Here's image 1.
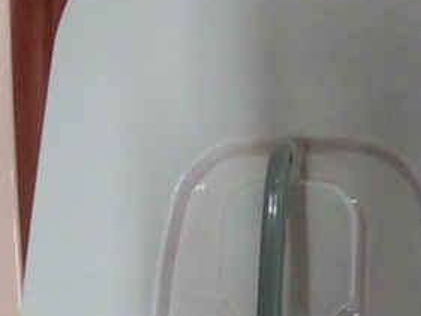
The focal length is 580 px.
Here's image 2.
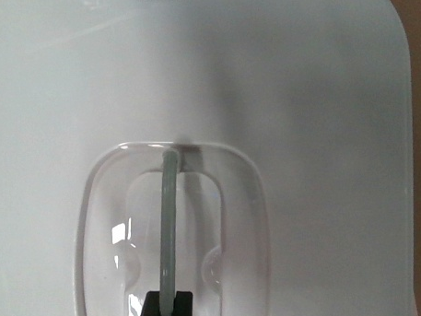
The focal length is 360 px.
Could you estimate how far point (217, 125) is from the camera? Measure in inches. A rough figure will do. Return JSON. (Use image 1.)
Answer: {"estimate_in": 8}
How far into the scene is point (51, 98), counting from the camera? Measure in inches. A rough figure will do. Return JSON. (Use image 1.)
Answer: {"estimate_in": 9}
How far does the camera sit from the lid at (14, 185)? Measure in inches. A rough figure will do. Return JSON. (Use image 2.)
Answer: {"estimate_in": 8}
